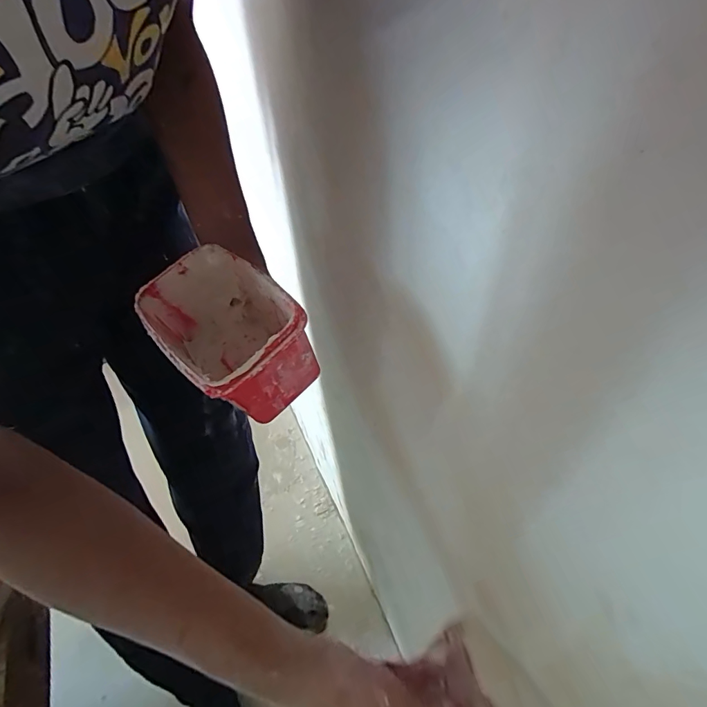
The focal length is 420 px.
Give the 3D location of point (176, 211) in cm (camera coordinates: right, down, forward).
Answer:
(-22.2, -17.8, 52.1)

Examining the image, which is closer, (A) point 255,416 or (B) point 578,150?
(B) point 578,150

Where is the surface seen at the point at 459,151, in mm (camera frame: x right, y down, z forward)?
(55, -105, 217)

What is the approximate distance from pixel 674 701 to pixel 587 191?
0.236 meters

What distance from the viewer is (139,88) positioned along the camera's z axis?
1.072 ft

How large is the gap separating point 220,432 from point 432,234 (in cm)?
49.9

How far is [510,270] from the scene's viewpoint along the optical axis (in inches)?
8.47

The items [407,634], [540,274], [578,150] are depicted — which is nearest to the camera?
[578,150]

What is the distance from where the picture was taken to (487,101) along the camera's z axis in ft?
0.620

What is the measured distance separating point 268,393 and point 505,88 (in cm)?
25.9

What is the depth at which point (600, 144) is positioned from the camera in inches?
6.13

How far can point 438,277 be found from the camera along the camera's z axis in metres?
0.279

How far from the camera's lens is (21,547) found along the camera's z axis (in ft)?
0.853

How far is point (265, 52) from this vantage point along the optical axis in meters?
0.487

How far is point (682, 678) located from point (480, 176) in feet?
0.822

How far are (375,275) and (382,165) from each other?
0.104m

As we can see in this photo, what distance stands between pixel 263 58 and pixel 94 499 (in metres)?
0.508

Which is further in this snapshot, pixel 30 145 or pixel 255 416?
pixel 255 416

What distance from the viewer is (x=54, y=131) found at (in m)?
0.271

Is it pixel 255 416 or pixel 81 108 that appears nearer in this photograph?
pixel 81 108

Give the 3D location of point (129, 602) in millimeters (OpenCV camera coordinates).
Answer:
(-152, 169, 282)

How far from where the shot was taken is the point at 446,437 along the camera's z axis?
337 millimetres

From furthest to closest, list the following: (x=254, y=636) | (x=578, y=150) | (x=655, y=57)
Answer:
(x=254, y=636), (x=578, y=150), (x=655, y=57)
